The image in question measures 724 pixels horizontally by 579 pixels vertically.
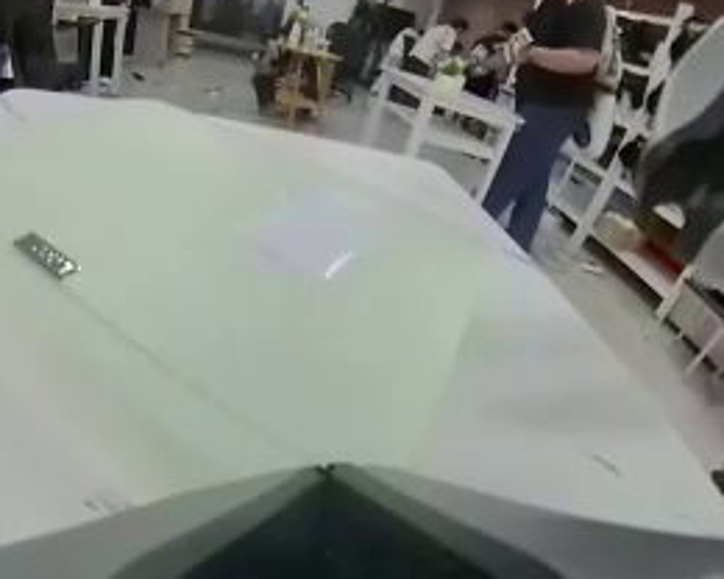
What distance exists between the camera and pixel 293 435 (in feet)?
0.614

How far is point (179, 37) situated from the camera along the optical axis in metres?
4.823

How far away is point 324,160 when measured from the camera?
0.554m

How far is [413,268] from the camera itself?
14.19 inches

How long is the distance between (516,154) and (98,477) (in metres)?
2.489

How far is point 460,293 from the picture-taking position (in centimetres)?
35.4

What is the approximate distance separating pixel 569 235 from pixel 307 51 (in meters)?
2.632

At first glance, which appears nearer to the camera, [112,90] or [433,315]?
[433,315]

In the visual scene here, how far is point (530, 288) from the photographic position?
413mm

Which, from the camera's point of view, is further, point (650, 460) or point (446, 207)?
point (446, 207)

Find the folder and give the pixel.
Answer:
[310,232]

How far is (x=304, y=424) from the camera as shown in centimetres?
19.4

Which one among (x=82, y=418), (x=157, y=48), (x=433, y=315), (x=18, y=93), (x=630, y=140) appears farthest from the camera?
(x=157, y=48)

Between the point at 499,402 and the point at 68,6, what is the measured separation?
3697 millimetres

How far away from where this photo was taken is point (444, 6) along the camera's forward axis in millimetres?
5451

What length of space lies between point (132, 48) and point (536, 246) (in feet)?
16.360

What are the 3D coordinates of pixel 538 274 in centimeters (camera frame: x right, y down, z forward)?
(19.3, -1.6, 44.6)

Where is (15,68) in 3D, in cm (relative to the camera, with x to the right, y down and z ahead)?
(-157.3, -101.8, 139.3)
